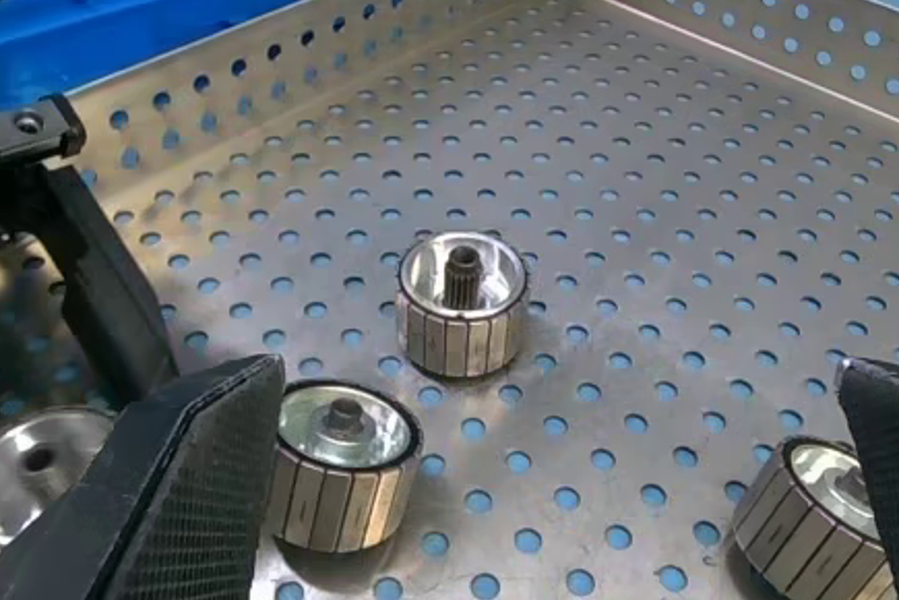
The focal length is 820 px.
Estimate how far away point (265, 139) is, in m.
0.288
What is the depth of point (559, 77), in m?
0.326
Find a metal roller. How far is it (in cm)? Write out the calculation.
Position in the image: (350, 445)
Edge pixels: (335, 550), (356, 386)
Size in the image = sqrt((356 - 335)**2 + (550 - 386)**2) = 165 px
True size ~ 3.6 cm
Distance from the camera = focal length * true size / size in the image = 820 * 3.6 / 165 = 17.9 cm
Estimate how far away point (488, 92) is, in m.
0.316
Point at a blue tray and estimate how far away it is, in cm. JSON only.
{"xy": [102, 1], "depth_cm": 26.5}
